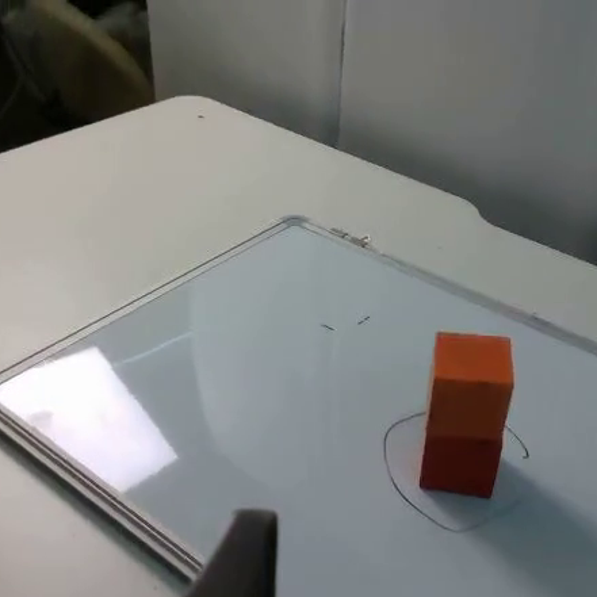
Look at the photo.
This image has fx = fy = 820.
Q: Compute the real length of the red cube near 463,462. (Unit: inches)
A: ~4.3 inches
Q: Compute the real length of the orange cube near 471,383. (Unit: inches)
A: ~4.3 inches
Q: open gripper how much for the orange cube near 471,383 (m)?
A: ~0.048 metres
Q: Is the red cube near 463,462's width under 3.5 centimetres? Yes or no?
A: no
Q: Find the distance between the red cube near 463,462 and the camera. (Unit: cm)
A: ~54.0 centimetres
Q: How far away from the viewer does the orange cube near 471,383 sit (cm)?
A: ~50.2 centimetres
